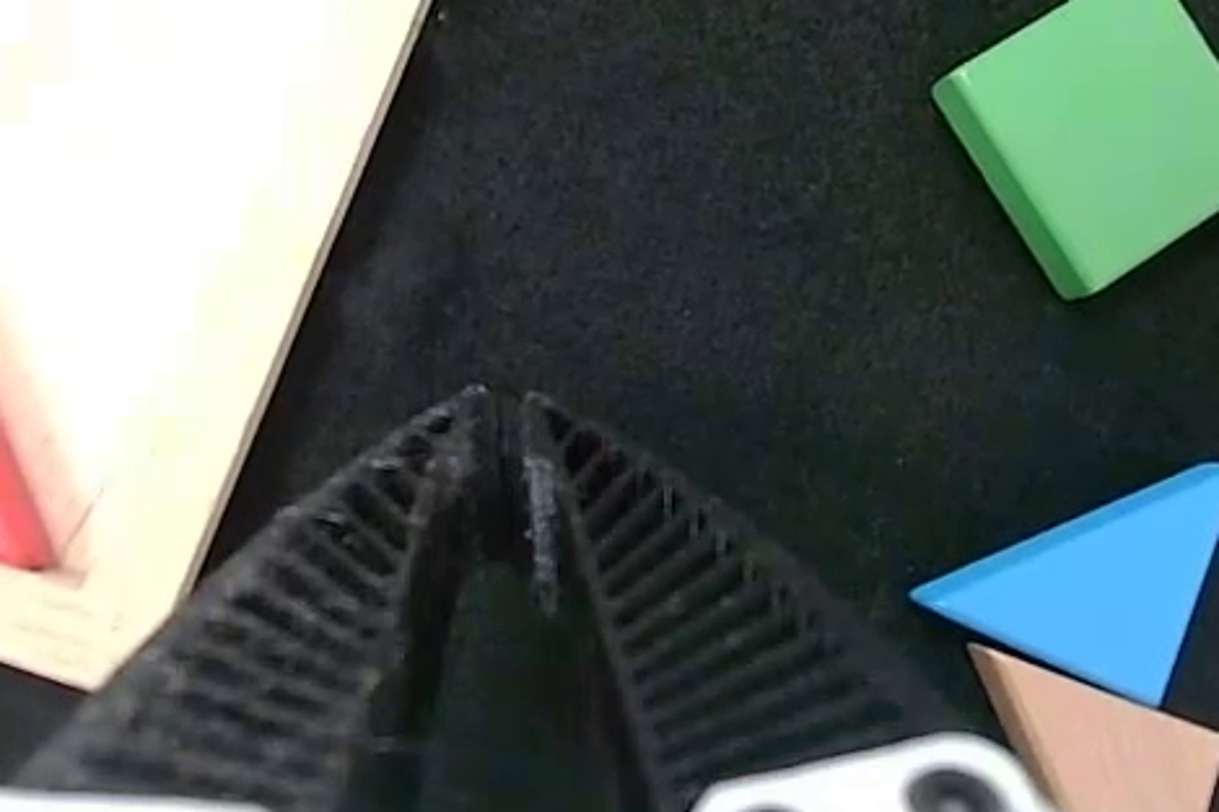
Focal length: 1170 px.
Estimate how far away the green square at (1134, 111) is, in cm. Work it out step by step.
Actual size ~ 3.7 cm
Endpoints: (999, 198), (1216, 60)
Size in the image = sqrt((1216 - 999)**2 + (198 - 60)**2) = 257 px
Depth = focal length * actual size / size in the image = 1170 * 3.7 / 257 = 16.8 cm
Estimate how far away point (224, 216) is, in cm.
14.8
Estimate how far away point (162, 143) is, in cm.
14.8
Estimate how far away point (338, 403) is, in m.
0.149
